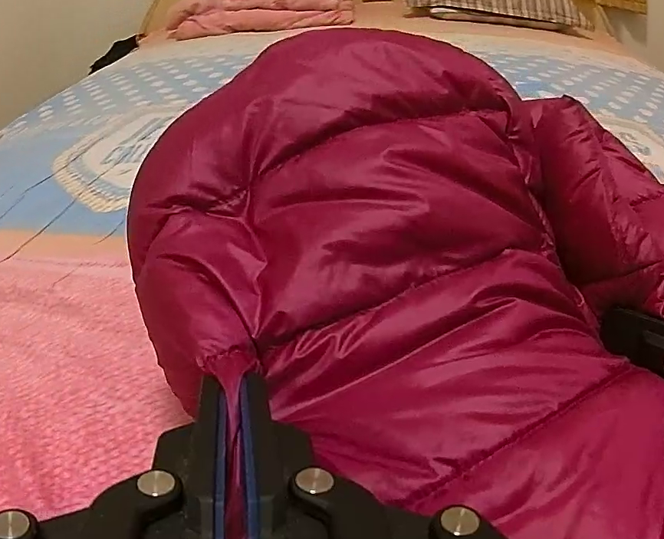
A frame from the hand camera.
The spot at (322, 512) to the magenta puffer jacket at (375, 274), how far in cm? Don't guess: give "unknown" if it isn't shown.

9.1 centimetres

